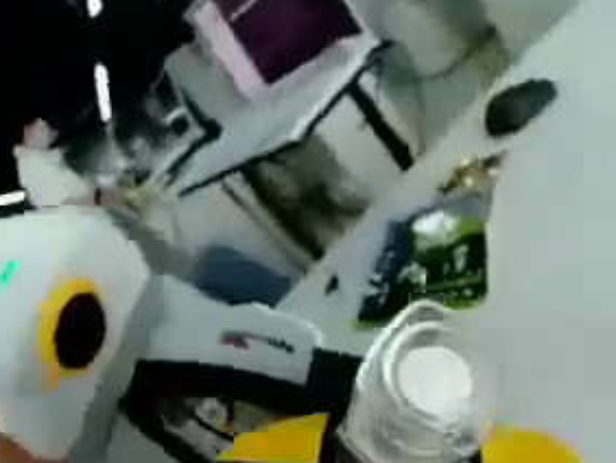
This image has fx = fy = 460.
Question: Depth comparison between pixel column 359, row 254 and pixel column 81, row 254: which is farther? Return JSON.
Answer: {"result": "pixel column 359, row 254"}

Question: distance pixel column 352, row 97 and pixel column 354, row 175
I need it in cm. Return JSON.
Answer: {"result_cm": 125.2}

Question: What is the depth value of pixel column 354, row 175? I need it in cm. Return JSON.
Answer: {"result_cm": 208.8}

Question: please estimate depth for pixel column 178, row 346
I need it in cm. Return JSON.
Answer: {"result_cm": 15.5}

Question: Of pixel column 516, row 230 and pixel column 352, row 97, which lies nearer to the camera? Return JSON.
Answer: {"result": "pixel column 516, row 230"}

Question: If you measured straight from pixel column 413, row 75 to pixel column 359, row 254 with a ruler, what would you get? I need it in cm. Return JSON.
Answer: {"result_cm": 338.2}

